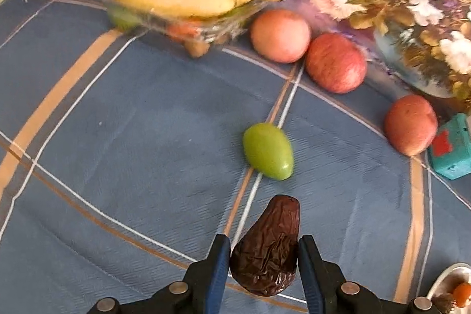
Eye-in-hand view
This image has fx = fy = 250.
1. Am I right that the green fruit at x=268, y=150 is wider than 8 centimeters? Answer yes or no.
No.
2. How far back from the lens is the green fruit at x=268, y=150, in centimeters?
20.5
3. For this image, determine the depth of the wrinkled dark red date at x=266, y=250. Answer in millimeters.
116
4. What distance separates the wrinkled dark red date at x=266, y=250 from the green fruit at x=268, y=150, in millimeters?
106
